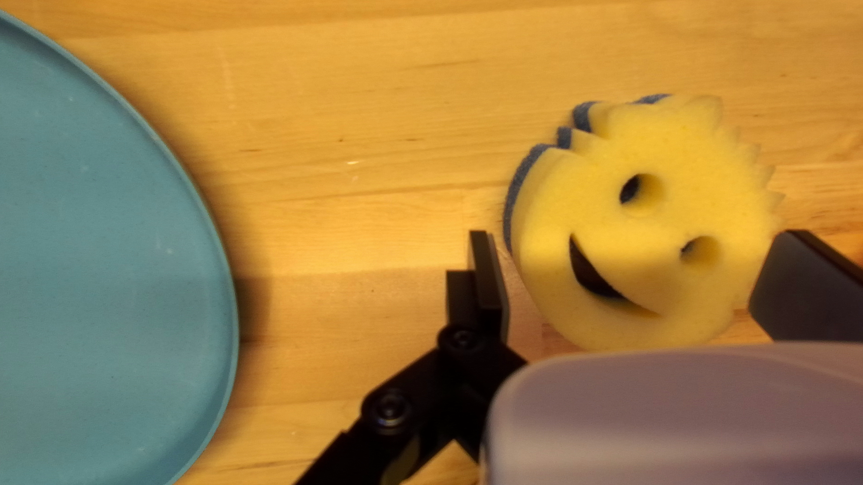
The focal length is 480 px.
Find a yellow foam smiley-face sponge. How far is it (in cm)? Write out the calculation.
Position in the image: (669, 143)
Edges: (505, 231), (776, 214)
Apparent size = sqrt((776 - 505)^2 + (231 - 214)^2) = 272 px
True size: about 9.9 cm
Distance = focal length * true size / apparent size = 480 * 9.9 / 272 = 17.5 cm
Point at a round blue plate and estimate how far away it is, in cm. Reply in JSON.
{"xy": [108, 260], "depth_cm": 21.4}
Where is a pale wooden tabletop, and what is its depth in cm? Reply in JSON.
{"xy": [350, 99], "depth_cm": 19.9}
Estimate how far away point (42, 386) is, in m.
0.23
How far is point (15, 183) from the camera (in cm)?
20.3
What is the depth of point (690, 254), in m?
0.19
